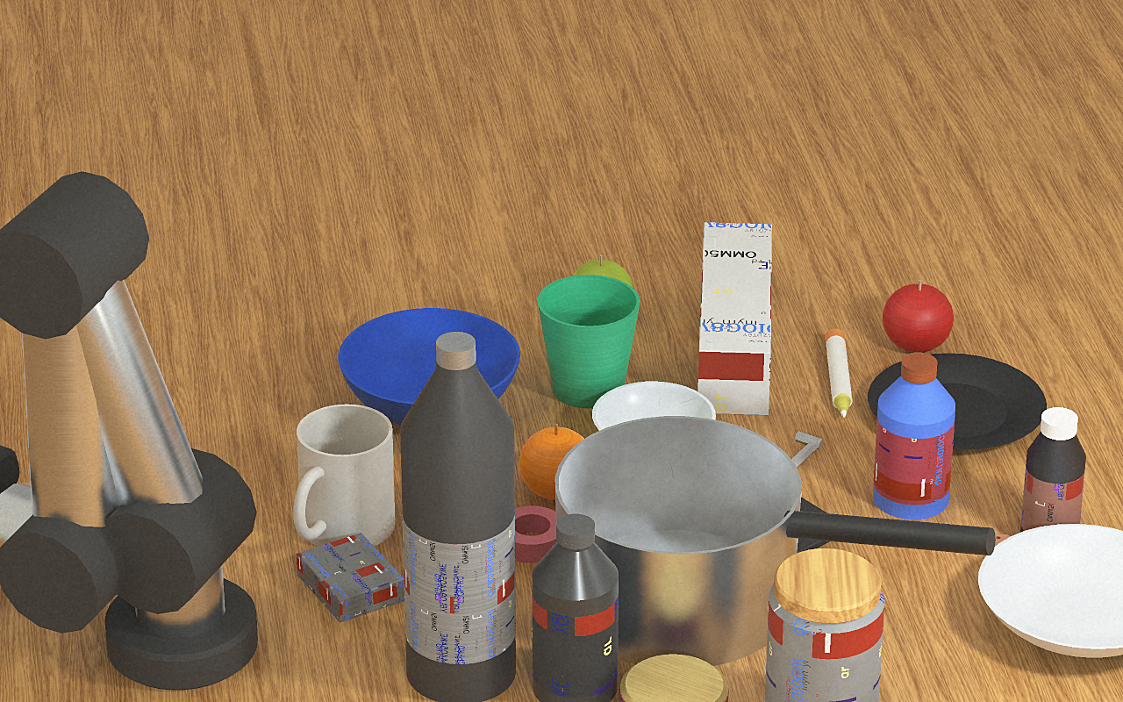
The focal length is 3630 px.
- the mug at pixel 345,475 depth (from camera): 302 cm
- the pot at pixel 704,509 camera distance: 307 cm
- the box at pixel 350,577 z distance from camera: 299 cm
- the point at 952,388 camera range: 327 cm
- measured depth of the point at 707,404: 320 cm
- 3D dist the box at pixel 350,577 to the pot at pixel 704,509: 31 cm
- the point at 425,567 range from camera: 282 cm
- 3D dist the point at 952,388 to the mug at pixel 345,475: 59 cm
